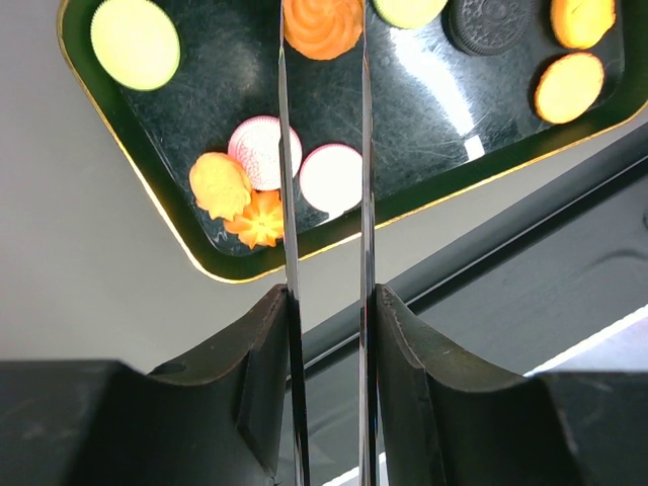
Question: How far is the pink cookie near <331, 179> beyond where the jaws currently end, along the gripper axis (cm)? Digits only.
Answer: 11.4

